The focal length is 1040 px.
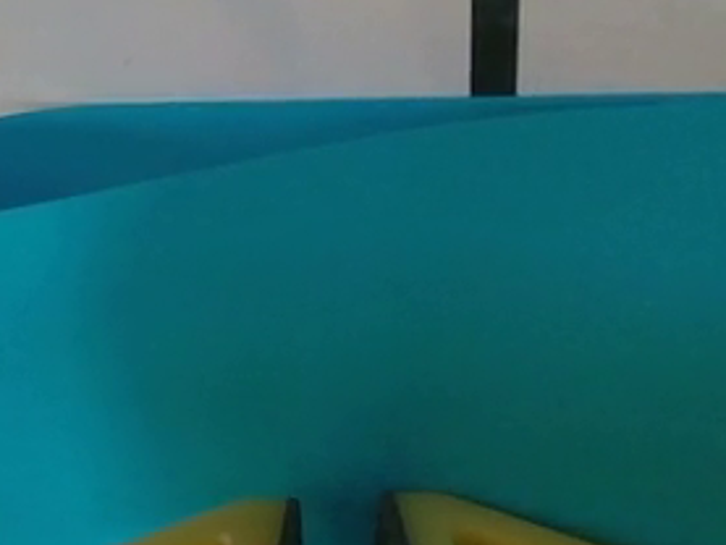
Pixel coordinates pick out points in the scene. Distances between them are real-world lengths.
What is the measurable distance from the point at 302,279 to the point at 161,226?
1.4cm

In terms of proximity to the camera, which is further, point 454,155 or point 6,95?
point 6,95

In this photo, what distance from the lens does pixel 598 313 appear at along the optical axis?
0.074 meters

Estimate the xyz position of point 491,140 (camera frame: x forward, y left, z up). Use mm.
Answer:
(73, -9, 9)

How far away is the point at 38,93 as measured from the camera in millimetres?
110

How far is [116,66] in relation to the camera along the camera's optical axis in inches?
3.96

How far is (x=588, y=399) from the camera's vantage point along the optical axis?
0.253ft

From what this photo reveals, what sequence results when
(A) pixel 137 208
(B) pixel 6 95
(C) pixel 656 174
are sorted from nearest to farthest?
(C) pixel 656 174
(A) pixel 137 208
(B) pixel 6 95

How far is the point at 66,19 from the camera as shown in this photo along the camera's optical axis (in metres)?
0.103

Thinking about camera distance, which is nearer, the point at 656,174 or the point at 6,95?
the point at 656,174

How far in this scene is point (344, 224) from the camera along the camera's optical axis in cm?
8.1

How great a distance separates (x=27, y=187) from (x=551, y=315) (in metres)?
0.058

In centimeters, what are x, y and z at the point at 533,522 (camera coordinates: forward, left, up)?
(8.5, -1.3, -2.0)

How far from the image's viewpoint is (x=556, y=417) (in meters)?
0.079

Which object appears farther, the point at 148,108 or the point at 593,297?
the point at 148,108

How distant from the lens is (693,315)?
0.070 m

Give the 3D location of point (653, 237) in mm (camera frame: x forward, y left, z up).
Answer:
(70, -19, 2)

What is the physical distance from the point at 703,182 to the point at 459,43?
0.020 m

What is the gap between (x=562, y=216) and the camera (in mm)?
72

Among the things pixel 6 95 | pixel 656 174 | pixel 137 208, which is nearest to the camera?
pixel 656 174
